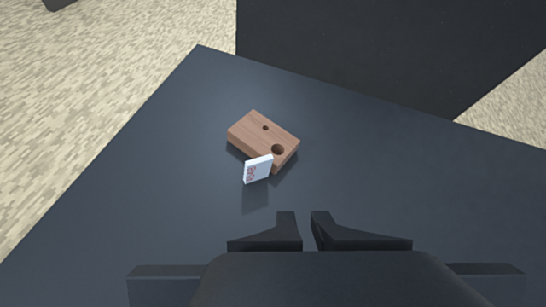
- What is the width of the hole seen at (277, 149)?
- 0.02 m.
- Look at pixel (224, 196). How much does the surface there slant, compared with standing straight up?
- 90 deg.
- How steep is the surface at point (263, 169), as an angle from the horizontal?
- 90 deg.
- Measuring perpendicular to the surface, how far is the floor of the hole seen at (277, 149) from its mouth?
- 0.02 m.
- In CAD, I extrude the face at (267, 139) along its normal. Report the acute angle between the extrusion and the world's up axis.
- 0 deg.
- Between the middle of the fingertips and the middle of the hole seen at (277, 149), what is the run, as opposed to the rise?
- 0.15 m.
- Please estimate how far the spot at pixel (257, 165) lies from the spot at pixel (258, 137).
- 0.07 m.
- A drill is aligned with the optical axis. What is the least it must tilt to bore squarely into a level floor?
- 35 deg.
